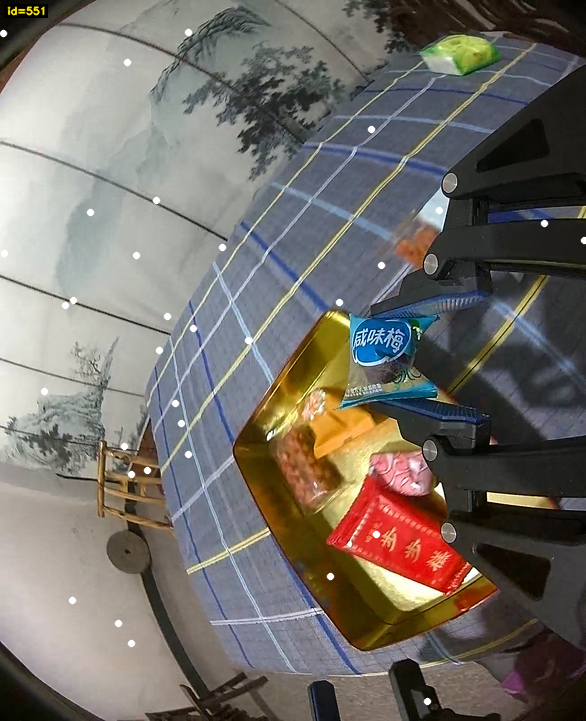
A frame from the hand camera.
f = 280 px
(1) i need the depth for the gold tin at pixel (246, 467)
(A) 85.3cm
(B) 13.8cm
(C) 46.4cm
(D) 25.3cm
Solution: (D)
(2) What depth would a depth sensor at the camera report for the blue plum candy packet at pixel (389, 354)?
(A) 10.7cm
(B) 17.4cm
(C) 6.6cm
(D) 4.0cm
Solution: (A)
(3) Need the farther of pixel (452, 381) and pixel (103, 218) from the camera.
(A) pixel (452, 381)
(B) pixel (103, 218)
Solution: (B)
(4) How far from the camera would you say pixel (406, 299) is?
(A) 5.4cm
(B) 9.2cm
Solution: (B)
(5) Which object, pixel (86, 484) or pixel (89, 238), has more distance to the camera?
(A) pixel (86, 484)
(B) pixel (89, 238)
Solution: (A)
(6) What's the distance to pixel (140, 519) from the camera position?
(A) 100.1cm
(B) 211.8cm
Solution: (A)
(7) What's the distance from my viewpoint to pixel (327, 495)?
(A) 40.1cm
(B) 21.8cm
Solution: (B)
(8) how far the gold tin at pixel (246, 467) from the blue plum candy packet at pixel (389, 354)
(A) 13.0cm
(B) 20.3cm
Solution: (B)
